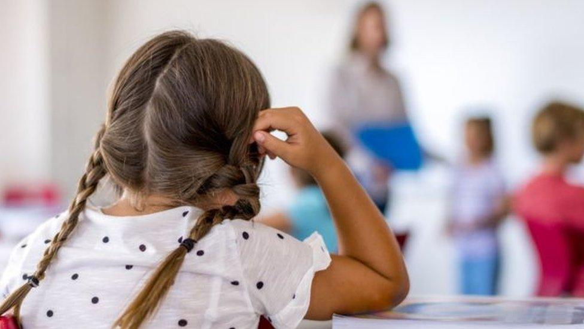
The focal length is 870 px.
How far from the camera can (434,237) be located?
4.28 m

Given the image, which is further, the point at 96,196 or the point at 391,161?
the point at 391,161

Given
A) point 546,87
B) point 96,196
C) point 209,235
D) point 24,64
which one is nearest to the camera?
point 209,235

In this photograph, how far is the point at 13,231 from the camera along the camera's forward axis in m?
2.83

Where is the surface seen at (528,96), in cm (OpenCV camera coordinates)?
(109, -32, 404)

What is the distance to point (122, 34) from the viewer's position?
509 centimetres

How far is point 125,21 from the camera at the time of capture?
16.6ft

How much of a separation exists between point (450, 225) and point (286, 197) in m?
0.92

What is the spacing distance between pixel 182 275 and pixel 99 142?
0.67 ft

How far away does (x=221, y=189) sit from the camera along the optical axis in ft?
2.99

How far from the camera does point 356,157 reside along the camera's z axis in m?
4.33

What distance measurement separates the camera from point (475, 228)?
13.7 ft

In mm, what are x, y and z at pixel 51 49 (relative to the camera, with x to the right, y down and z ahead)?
(-1296, -620, 4711)

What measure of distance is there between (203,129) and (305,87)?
370 centimetres

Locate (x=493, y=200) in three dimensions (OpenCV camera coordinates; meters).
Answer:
(0.95, 0.17, 4.11)

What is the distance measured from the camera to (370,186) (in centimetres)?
431

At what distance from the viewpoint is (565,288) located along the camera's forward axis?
8.73 feet

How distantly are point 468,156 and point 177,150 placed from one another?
3.44m

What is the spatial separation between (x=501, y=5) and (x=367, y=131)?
87 cm

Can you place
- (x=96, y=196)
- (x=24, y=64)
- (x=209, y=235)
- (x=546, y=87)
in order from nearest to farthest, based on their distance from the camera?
(x=209, y=235)
(x=96, y=196)
(x=546, y=87)
(x=24, y=64)

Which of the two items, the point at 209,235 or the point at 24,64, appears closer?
the point at 209,235

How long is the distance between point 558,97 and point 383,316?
3.29 metres

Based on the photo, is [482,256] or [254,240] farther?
[482,256]
